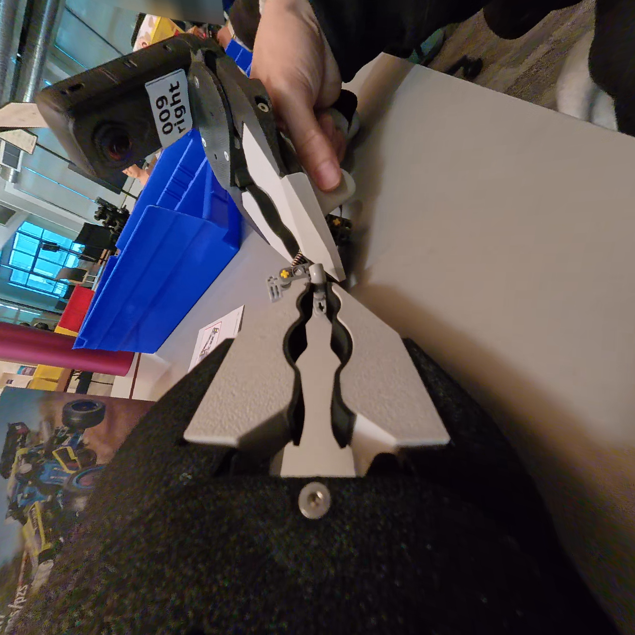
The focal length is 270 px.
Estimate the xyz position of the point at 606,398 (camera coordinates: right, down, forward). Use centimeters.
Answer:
(8.8, 2.5, 8.1)

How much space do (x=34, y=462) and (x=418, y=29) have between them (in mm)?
476

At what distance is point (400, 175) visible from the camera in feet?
0.574

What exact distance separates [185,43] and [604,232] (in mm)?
247

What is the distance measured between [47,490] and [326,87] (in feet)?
1.353

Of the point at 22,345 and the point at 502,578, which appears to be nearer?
the point at 502,578

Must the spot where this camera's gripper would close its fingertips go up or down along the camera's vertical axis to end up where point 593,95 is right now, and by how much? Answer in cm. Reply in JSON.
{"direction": "up", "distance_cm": 12.0}

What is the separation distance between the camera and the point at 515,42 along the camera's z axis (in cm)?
101.4

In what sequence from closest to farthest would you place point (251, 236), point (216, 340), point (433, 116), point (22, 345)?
point (433, 116), point (216, 340), point (251, 236), point (22, 345)

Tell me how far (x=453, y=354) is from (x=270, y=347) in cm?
7.9

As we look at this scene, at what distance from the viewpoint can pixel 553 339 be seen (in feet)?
0.309

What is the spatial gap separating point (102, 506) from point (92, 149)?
0.186m

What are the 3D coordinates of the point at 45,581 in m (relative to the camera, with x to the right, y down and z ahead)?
(-0.219, 0.212, 0.214)

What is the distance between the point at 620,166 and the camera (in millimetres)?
97

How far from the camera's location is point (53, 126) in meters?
0.142

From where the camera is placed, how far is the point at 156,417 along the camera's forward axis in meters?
0.069

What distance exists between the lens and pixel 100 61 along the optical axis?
4153 mm

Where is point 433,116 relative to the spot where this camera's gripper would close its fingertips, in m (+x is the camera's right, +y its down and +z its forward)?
(0.075, -0.115, 0.019)

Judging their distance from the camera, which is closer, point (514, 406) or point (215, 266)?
point (514, 406)

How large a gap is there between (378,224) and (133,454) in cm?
16.8

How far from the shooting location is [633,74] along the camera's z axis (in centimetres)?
11.7

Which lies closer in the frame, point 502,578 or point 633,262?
point 502,578

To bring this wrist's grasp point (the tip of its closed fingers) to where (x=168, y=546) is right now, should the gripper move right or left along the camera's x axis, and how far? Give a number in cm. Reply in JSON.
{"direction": "left", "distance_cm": 2.5}

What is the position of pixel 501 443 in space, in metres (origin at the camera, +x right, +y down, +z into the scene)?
(0.044, 0.030, 0.064)

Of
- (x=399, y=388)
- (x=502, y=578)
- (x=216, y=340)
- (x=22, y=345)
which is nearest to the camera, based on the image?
(x=502, y=578)

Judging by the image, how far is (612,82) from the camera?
130 mm

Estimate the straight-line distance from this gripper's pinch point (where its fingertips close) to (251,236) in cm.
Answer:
20.4
